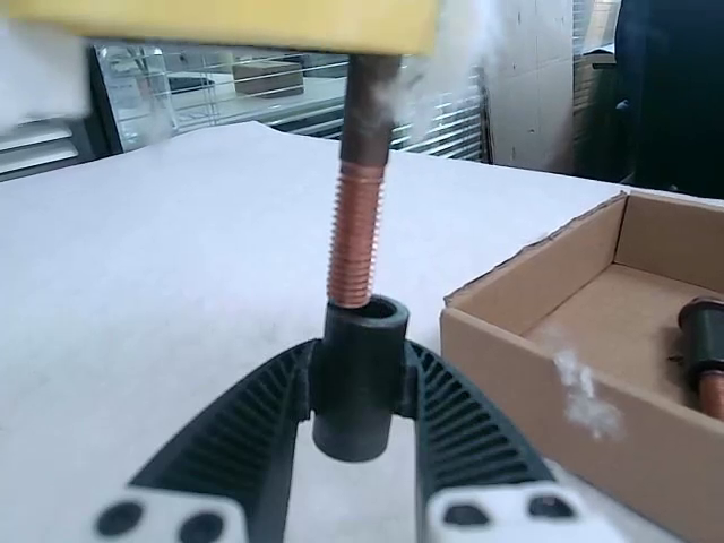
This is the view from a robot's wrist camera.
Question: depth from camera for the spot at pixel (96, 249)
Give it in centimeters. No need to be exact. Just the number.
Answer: 36

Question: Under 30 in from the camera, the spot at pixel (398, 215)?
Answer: Yep.

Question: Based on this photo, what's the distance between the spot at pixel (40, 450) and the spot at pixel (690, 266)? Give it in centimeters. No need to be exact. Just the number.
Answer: 30

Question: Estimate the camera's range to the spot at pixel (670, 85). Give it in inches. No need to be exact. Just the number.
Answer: 23

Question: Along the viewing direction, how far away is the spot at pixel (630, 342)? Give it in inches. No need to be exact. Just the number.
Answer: 9

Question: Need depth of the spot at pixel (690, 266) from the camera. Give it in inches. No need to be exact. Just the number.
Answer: 10

